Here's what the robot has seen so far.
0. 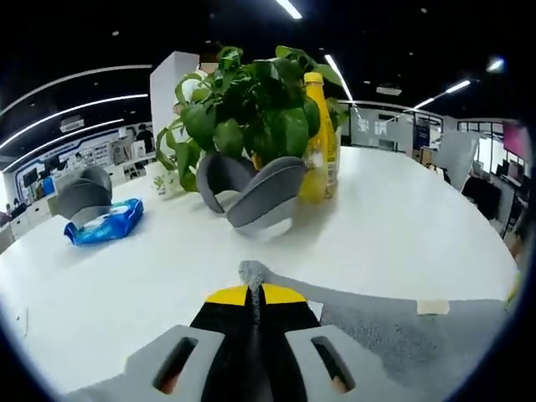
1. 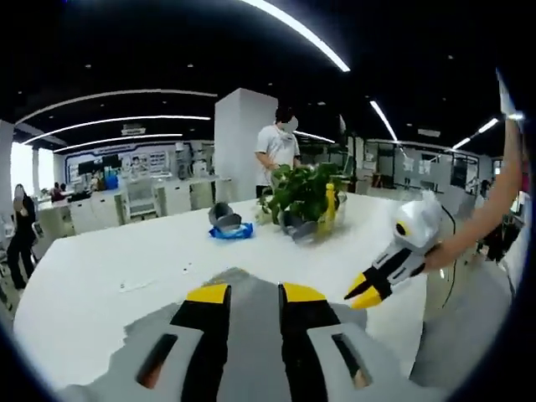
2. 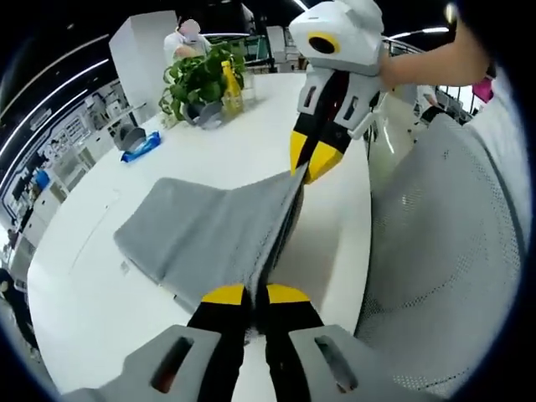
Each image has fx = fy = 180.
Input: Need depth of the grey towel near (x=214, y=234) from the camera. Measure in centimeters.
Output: approx. 23.9 centimetres
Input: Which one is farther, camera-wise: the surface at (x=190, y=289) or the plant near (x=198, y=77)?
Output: the plant near (x=198, y=77)
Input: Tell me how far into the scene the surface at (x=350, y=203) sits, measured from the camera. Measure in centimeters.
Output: approx. 26.4 centimetres
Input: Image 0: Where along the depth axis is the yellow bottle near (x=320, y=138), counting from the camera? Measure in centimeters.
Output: approx. 23.7 centimetres
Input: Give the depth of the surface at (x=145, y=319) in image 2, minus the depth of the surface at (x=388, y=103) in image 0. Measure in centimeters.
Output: -422.2 centimetres
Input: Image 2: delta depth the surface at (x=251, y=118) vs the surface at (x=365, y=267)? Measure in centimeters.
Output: approx. 35.2 centimetres
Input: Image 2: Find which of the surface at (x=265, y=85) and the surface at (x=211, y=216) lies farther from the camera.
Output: the surface at (x=265, y=85)
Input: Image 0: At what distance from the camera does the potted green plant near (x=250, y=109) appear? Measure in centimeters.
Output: approx. 22.9 centimetres
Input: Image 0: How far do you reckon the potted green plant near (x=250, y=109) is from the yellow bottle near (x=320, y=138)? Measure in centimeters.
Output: approx. 10.8 centimetres
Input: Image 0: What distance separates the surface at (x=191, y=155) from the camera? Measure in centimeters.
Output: approx. 26.5 centimetres
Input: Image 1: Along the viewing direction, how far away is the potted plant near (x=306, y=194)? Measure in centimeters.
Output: approx. 68.0 centimetres
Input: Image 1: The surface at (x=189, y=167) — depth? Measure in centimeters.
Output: approx. 342.8 centimetres
